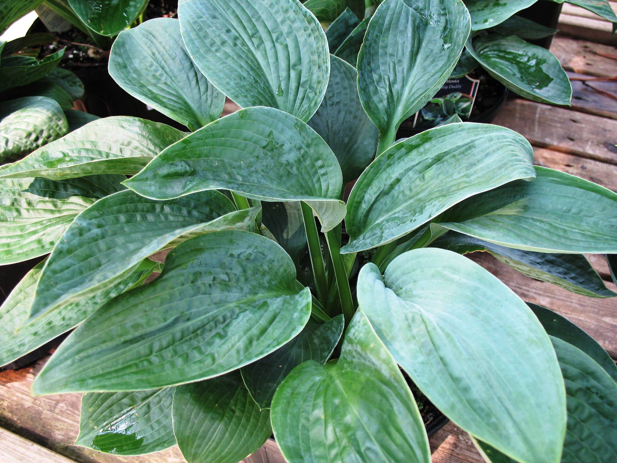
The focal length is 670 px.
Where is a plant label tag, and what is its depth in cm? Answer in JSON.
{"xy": [448, 102], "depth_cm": 83.2}
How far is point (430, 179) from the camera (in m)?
0.513
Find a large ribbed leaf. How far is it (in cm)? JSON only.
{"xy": [185, 319], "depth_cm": 46.5}
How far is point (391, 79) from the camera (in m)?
0.602
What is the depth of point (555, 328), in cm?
54.8
